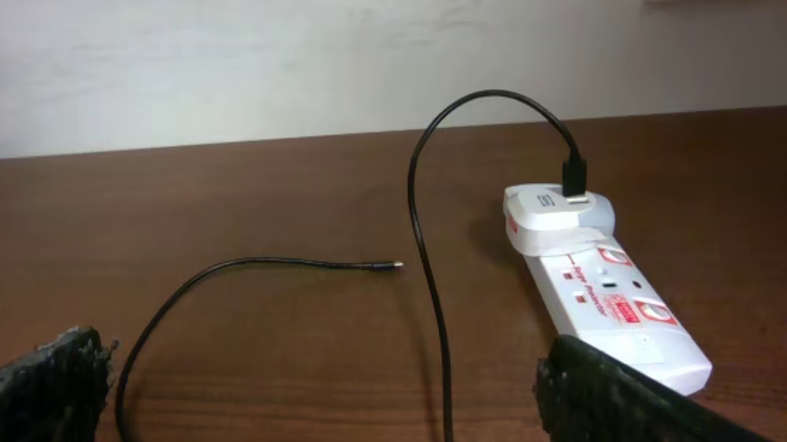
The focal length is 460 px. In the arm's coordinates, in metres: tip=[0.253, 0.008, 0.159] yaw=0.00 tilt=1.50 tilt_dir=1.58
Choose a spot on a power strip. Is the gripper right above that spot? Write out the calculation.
Power strip: pixel (608, 309)
Going straight down, the gripper lands: below the picture
Gap right in the picture ~ 0.157 m
Gap up in the picture ~ 0.146 m
Picture right, in the arm's axes = (cos(yaw), sin(yaw)) = (cos(0.00), sin(0.00)) = (1.000, 0.000)
Picture up, in the arm's axes = (-sin(yaw), cos(yaw)) = (0.000, 1.000)
Move = gap right * picture right + gap up * picture up = 0.157 * (1.000, 0.000) + 0.146 * (0.000, 1.000) = (0.157, 0.146) m
Target = tip + move = (0.253, 0.008) + (0.157, 0.146) = (0.410, 0.154) m
Distance to move = sqrt(0.157**2 + 0.146**2) = 0.214 m
Lined up (within 0.02 m)? 0.214 >= 0.02, so no
